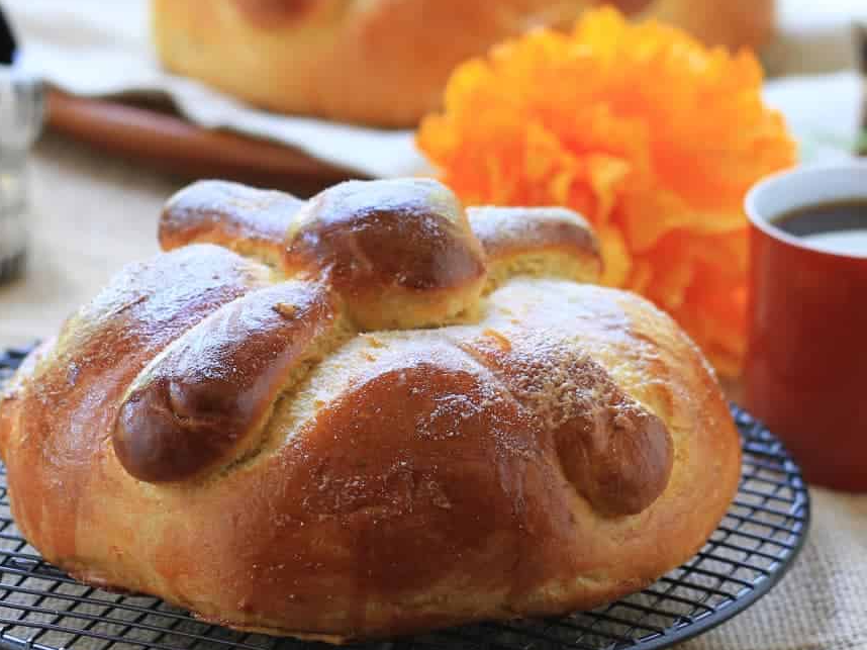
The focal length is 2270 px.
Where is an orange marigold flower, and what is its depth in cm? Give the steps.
Position in the image: (622, 157)
Opposite edges: (471, 61), (747, 244)
Size in pixels = sqrt((747 - 471)^2 + (244 - 61)^2) = 331 px
Physical size: about 9.6 cm
Distance from the camera = focal length * physical size / size in pixels = 2270 * 9.6 / 331 = 65.8 cm
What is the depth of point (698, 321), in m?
0.669
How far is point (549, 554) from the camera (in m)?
0.497
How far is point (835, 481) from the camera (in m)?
0.614
